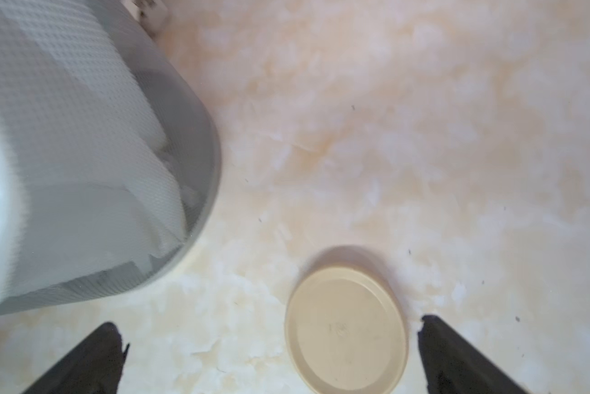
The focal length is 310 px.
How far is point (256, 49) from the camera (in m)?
0.325
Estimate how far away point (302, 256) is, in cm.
25.0
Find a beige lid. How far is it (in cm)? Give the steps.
Position in the image: (346, 339)
Edge pixels: (291, 356), (401, 315)
Apparent span = sqrt((401 - 291)**2 + (356 - 315)**2) = 117 px
True span ~ 8.0 cm
Depth = focal length * true span / apparent span = 310 * 8.0 / 117 = 21.2 cm
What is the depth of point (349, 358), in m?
0.205
